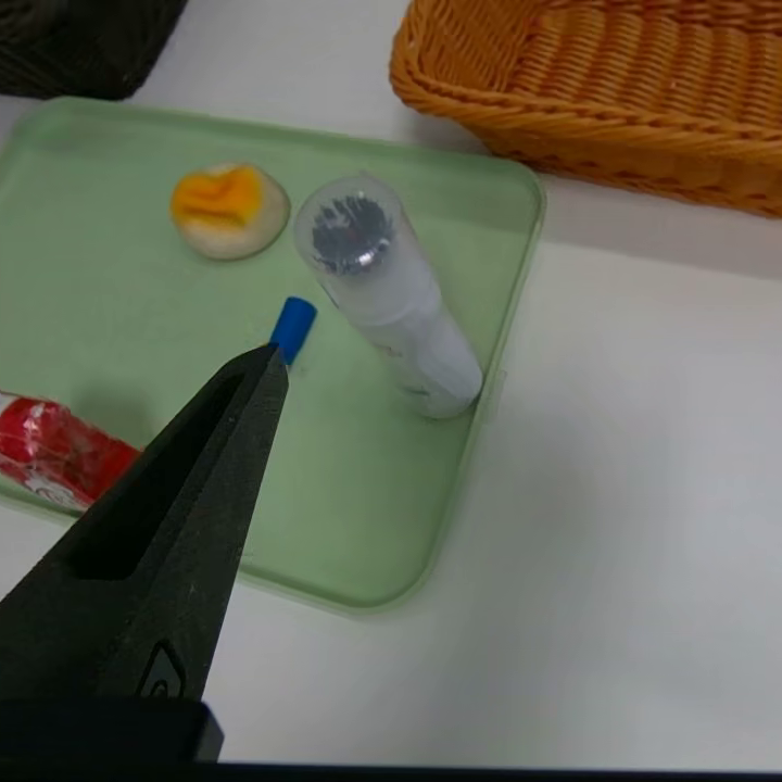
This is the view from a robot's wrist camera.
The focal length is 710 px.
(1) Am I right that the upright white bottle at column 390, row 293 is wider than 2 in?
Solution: no
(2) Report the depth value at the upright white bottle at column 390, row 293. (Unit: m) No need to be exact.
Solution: 0.25 m
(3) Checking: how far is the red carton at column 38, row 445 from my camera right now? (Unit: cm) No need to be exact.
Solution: 30 cm
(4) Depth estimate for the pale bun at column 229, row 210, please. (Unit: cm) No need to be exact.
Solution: 40 cm
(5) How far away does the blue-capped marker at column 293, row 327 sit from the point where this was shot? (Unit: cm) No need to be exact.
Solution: 39 cm
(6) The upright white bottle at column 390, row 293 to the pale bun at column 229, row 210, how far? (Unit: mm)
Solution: 201 mm
